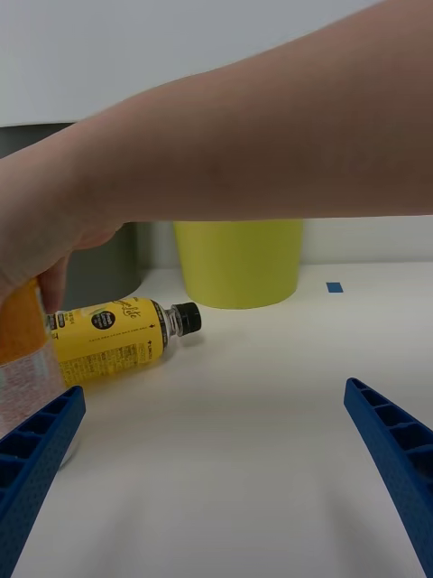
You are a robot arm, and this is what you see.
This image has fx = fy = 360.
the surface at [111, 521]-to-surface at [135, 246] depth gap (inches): 13
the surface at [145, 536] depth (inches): 7
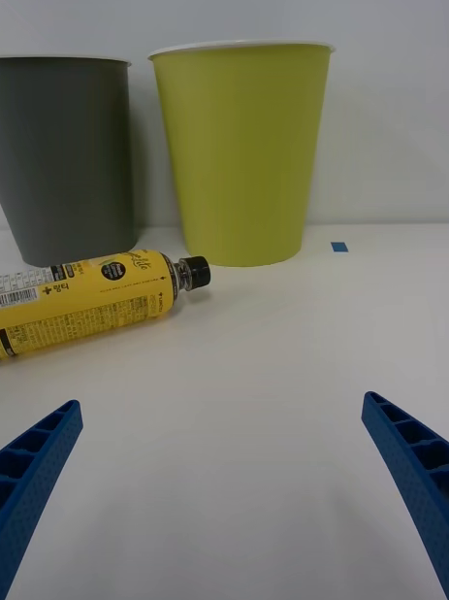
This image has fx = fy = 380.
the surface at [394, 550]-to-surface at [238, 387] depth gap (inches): 4
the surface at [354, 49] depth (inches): 20
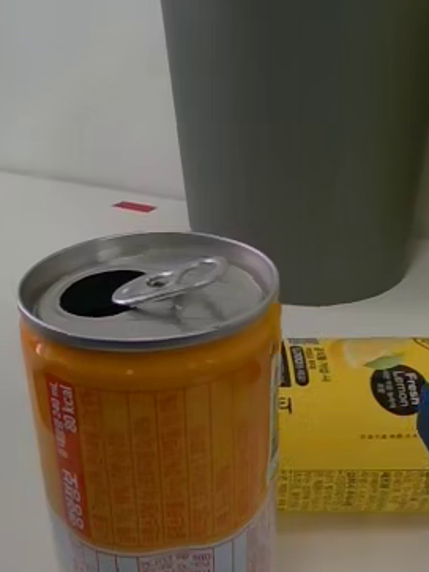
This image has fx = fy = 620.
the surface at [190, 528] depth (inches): 5
